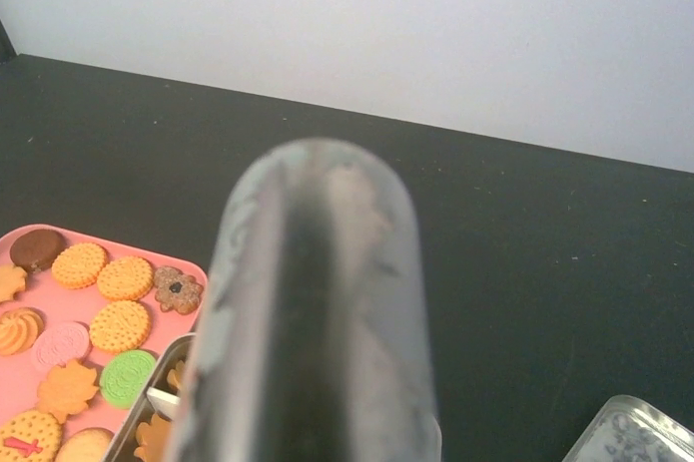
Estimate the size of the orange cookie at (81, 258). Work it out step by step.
Actual size ≈ 4.7 cm
Opposite edges: (65, 286), (91, 242)
Size in pixels = √((91 - 65)² + (286 - 242)²) = 51 px
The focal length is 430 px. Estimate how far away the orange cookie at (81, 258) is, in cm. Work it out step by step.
Distance = focal length · actual size / size in pixels = 430 · 4.7 / 51 = 39.6 cm
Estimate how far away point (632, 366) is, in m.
0.33
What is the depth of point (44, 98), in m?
0.62
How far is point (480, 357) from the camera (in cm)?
33.9
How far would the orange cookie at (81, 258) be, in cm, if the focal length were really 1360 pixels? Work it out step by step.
Distance = focal length · actual size / size in pixels = 1360 · 4.7 / 51 = 125.3 cm
